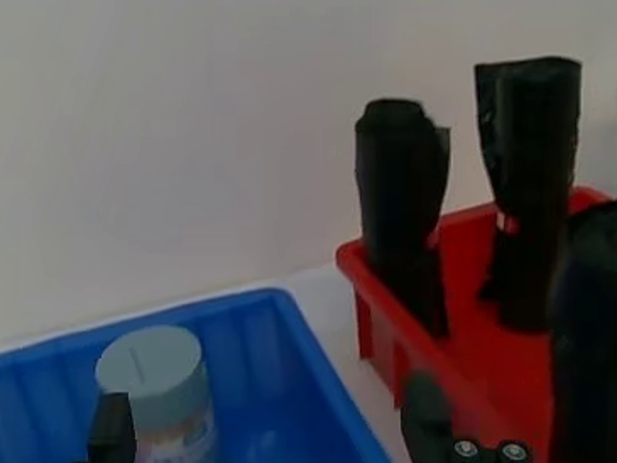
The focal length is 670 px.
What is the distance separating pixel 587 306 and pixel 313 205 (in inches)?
11.92

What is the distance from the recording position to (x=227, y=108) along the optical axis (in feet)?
1.436

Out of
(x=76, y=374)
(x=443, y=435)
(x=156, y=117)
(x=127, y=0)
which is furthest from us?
(x=156, y=117)

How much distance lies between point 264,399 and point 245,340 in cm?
4.2

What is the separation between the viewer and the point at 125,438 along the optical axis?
168 millimetres

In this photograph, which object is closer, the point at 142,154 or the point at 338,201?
the point at 142,154

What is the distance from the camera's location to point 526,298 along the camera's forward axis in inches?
16.39

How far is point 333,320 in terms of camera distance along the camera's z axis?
0.466 meters

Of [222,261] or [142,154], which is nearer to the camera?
[142,154]

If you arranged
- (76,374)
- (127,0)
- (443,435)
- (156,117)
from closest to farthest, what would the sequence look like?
(443,435) → (76,374) → (127,0) → (156,117)

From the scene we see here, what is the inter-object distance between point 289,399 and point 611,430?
0.632ft

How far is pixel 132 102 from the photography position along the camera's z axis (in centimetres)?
41.3

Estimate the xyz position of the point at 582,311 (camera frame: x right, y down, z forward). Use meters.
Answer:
(0.081, 0.024, 0.209)

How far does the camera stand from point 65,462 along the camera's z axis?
0.363 m

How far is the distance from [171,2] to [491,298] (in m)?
0.274

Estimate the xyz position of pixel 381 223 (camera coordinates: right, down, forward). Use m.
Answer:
(0.037, -0.004, 0.355)

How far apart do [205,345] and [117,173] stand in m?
0.143

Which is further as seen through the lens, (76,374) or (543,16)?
(543,16)

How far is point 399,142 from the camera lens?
0.328 m

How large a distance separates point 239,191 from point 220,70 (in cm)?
8.9

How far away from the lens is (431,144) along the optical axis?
1.112 feet

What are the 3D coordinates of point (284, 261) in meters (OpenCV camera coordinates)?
(-0.019, 0.022, 0.511)

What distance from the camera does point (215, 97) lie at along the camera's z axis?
16.96 inches
